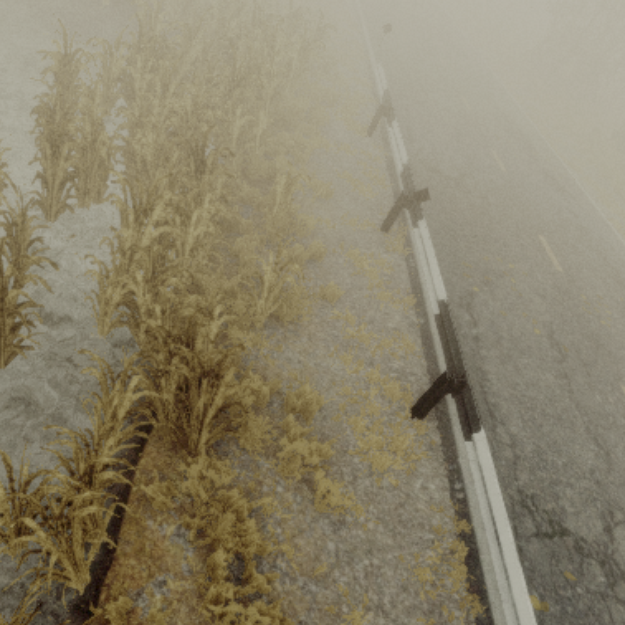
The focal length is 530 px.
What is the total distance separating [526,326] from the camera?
10.3m

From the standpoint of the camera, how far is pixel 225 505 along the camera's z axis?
5.15 meters

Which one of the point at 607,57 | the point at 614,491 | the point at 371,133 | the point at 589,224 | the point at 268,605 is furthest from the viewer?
the point at 607,57

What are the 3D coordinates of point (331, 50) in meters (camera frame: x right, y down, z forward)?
(0.46, -9.09, 19.91)

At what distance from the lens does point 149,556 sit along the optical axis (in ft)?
15.1

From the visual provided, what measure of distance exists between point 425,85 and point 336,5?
9.25 metres

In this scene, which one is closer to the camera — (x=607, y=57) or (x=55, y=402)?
(x=55, y=402)

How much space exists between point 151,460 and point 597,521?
5724mm

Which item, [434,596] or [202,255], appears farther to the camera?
[202,255]

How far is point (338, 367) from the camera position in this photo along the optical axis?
25.0ft

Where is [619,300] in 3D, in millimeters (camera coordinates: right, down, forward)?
(6691, -167, 13037)

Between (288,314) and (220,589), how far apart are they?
4.16m

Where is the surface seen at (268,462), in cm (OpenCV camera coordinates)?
(-49, 162, 553)

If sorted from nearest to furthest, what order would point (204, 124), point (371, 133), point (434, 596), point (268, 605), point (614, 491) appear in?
1. point (268, 605)
2. point (434, 596)
3. point (614, 491)
4. point (204, 124)
5. point (371, 133)

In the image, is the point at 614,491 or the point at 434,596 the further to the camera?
the point at 614,491

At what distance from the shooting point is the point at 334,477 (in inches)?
242

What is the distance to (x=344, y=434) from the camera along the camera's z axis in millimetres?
6716

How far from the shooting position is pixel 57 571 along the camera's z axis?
3980mm

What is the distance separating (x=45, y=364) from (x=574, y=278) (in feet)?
37.3

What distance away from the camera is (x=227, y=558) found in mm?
4551

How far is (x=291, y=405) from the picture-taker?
6.48 meters

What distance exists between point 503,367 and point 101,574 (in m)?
6.89

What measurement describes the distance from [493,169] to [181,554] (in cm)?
1486
